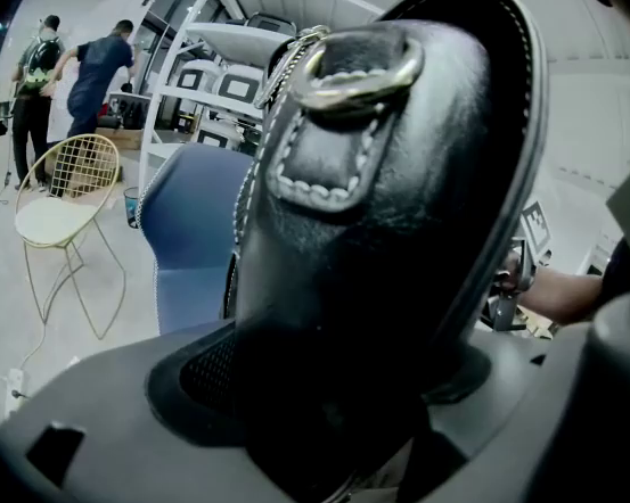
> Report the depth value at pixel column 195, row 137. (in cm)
87.9 cm
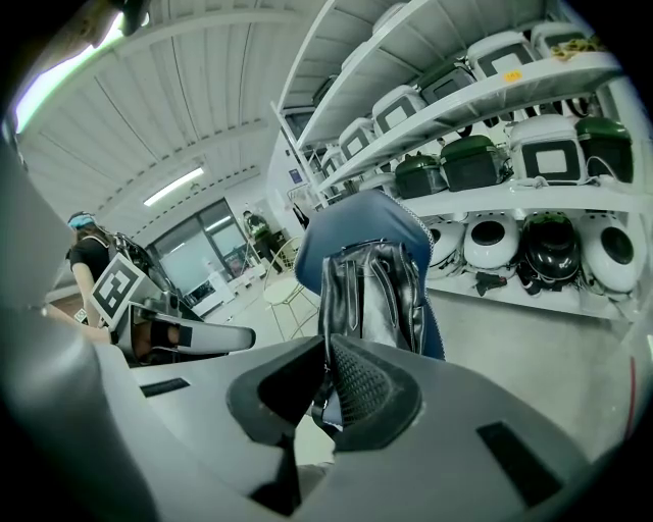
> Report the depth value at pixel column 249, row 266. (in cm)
407.7 cm
